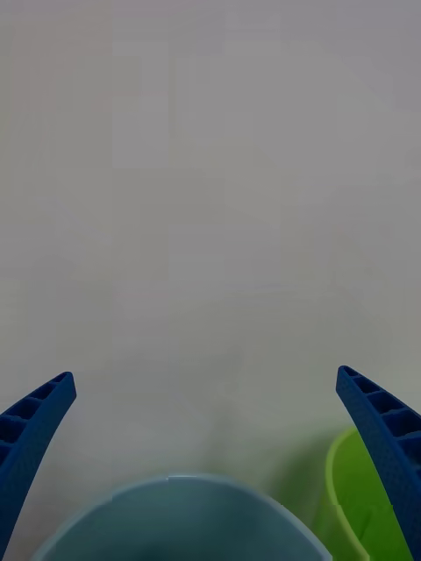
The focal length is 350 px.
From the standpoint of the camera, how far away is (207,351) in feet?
0.713

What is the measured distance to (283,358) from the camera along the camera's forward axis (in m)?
0.239

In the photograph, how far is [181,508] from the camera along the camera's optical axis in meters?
0.218

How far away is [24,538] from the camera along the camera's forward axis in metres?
0.225

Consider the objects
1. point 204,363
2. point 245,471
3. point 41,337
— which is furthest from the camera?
point 245,471

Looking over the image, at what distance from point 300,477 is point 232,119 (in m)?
0.260

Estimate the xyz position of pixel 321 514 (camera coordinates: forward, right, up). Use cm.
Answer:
(22.5, 7.4, -15.3)

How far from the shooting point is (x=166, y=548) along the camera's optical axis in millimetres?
223

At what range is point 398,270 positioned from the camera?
24.4 cm

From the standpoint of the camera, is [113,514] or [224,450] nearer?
[113,514]

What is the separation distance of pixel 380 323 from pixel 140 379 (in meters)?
0.177

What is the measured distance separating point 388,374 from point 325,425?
65 millimetres

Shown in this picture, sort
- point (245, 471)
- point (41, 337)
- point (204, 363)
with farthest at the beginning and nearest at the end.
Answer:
point (245, 471) → point (204, 363) → point (41, 337)

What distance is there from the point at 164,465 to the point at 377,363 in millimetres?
177

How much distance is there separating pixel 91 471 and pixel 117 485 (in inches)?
0.79

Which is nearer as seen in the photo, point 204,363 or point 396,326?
point 204,363

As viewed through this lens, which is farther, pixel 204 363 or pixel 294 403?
pixel 294 403

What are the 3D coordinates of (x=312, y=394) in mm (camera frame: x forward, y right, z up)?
(260, 78, -85)

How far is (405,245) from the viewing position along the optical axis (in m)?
0.242

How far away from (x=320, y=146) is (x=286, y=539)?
0.236 metres

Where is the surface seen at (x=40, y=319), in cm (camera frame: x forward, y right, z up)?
(18.8, -9.2, -2.0)

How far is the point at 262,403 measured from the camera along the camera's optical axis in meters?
0.249

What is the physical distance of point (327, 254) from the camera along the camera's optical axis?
0.227 meters
